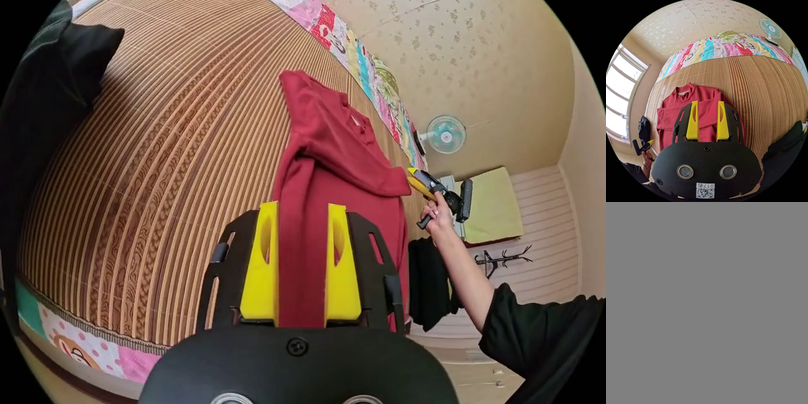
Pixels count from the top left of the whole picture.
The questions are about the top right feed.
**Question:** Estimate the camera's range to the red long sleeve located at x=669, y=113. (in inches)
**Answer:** 12.4 inches

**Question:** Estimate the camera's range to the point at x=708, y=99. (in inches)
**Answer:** 9.5 inches

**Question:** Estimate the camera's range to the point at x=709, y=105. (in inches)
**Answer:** 9.3 inches

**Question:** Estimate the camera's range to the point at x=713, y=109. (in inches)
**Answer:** 8.8 inches

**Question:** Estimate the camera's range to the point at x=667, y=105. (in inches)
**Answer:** 14.0 inches

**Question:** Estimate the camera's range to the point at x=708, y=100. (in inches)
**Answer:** 9.4 inches

